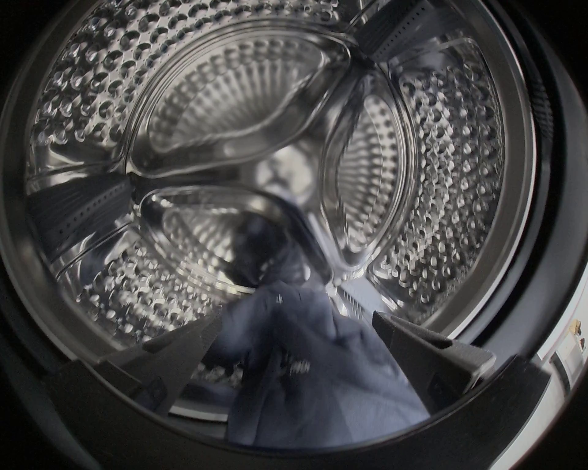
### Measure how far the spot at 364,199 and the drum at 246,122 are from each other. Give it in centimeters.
22.9 cm

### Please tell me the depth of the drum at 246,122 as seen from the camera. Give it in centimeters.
16.7 cm

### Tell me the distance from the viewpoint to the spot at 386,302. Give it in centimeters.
23.6 cm

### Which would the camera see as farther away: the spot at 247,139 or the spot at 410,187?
the spot at 410,187

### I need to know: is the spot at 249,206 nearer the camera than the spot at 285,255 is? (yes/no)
yes

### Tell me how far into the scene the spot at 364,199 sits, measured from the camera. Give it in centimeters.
27.3 cm

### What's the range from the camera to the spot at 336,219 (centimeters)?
25.7 cm

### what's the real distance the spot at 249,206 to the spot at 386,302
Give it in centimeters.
27.4 cm

